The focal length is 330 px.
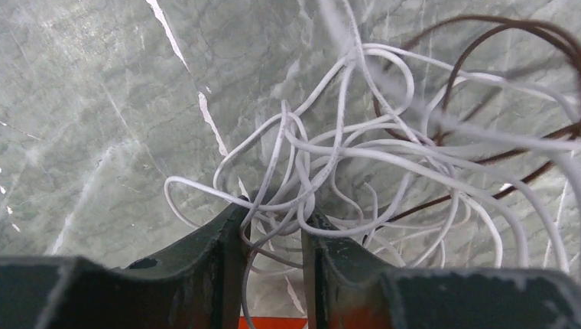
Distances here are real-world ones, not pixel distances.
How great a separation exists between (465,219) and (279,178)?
93 mm

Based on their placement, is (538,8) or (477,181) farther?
(477,181)

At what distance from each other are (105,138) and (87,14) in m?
0.05

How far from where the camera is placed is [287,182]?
0.501 feet

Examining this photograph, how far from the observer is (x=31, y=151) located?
147mm

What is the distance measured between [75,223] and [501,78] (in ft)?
0.68

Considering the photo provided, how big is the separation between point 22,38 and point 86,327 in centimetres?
14.9

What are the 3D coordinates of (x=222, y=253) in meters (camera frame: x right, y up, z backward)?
(-0.018, -0.023, -0.086)

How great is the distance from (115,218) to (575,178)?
0.22m

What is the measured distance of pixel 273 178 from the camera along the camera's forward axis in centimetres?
15.3

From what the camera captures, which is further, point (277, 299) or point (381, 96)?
point (277, 299)

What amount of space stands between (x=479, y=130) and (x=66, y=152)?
18.6cm

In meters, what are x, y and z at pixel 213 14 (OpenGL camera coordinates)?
(-0.031, 0.060, -0.131)

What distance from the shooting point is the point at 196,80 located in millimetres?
139

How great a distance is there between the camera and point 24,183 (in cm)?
15.1

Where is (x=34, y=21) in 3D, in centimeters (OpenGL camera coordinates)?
(-10.3, 5.7, -13.1)

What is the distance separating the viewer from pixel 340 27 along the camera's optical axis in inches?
5.25

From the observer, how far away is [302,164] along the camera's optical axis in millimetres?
150

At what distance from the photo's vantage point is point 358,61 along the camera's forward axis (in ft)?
0.45

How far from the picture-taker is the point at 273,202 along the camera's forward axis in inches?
6.11
